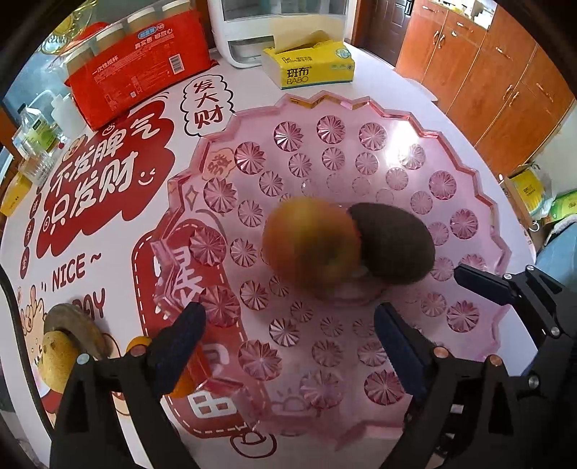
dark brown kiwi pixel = (395, 245)
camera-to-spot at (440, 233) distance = 17.0 centimeters
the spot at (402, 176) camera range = 19.1 centimeters
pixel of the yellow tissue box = (309, 65)
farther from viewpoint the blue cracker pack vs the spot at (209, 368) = No blue cracker pack in view
